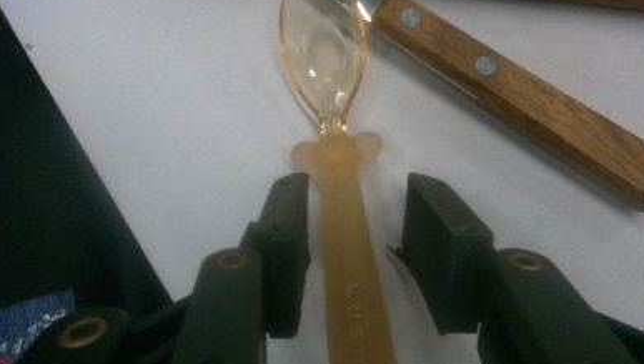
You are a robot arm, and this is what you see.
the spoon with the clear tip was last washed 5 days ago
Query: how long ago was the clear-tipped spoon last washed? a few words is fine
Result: 5 days ago
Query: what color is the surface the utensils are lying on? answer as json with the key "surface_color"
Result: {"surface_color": "white"}
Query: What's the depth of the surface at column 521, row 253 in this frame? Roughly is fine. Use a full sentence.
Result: From the viewpoint of this photo, the surface at column 521, row 253 is 70 mm away.
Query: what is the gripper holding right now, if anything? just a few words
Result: nothing, its jaws are open
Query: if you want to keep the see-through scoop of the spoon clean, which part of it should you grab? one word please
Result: handle
